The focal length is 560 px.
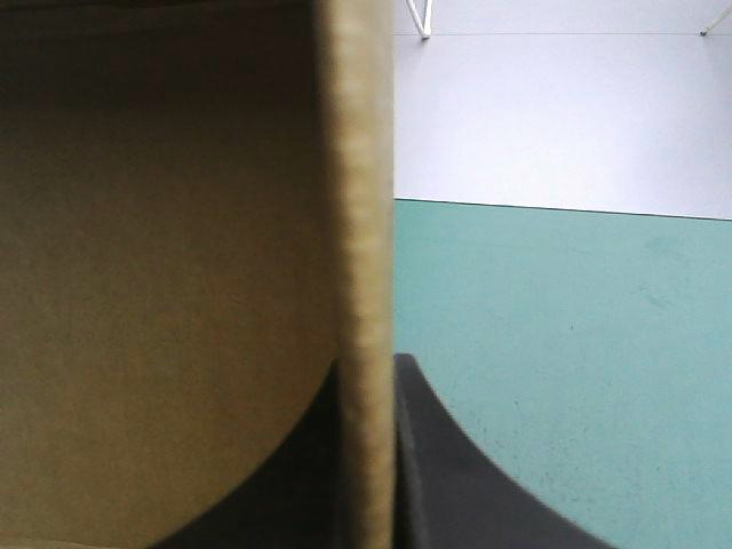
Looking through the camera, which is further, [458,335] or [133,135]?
[458,335]

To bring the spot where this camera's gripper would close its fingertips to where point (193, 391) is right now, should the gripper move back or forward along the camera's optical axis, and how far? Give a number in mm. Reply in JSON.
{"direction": "forward", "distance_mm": 54}

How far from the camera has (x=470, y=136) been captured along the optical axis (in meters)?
0.680

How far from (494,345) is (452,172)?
0.744ft

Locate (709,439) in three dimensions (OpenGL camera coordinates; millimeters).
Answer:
(260, -145, -430)

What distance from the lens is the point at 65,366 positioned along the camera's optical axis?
179 millimetres

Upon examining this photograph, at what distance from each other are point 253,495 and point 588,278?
20.15 inches

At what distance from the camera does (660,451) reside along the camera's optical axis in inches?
16.81

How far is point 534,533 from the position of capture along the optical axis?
61 millimetres

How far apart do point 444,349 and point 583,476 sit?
0.469 feet

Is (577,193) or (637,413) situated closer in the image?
(637,413)

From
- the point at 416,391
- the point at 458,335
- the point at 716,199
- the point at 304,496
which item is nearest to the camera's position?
the point at 304,496

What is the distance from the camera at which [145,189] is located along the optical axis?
164 millimetres

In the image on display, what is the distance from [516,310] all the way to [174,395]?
0.392m

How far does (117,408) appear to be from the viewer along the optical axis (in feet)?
0.592

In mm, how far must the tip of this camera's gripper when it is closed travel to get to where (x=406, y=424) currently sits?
34

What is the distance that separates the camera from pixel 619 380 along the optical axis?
46.5cm

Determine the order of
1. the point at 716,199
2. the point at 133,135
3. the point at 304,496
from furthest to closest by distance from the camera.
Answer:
1. the point at 716,199
2. the point at 133,135
3. the point at 304,496

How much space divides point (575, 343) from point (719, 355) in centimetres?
11.3

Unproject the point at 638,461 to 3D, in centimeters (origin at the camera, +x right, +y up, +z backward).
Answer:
(20.3, -15.9, -42.3)

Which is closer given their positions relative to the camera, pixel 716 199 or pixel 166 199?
pixel 166 199

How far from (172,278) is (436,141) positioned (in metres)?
0.548

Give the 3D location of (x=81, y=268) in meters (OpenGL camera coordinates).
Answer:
(-0.085, -0.006, -0.171)

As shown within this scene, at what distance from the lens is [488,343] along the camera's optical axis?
19.54 inches

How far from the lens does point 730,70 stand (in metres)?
0.737

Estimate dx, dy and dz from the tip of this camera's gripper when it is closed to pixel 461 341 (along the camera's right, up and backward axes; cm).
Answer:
(8.4, -5.1, -37.7)

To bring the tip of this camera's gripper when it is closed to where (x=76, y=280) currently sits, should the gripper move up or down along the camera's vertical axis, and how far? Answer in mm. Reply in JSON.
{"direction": "up", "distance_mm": 22}
